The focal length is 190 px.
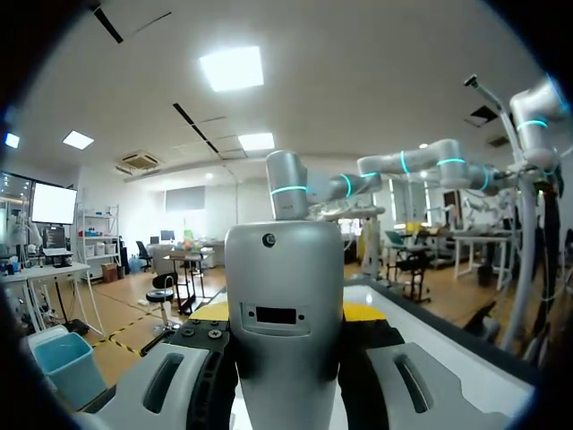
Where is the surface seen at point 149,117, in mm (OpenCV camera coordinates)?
(-1985, -1454, 1792)

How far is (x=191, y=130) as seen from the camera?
2470 mm

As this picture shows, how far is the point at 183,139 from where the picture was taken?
2674 millimetres

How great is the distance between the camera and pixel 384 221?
4566mm

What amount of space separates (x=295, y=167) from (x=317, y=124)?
267.7cm

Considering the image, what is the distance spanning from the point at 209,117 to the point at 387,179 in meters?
4.473

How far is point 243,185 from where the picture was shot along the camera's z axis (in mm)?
4894

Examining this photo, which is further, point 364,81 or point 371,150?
point 371,150

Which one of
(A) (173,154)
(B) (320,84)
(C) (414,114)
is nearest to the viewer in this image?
(B) (320,84)

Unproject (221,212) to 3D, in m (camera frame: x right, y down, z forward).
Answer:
(-1.845, -0.238, 4.810)

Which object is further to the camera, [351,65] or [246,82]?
[246,82]

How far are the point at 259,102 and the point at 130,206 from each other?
4.434 meters

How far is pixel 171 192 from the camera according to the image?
15.409 feet

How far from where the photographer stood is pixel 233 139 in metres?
3.042

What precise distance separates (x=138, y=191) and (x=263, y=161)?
3.774 m

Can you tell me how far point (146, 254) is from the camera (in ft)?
12.944

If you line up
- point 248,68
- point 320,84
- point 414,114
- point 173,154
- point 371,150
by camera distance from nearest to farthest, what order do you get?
1. point 248,68
2. point 320,84
3. point 414,114
4. point 173,154
5. point 371,150

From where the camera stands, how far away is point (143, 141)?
7.575 ft

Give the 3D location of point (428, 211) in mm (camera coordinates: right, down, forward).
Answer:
(3700, -267, 4147)

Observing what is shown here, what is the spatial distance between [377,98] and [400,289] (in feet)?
8.052

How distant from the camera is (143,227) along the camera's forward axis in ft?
13.966

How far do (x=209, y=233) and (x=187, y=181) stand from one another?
1.551 meters

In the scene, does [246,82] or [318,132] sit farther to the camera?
[318,132]
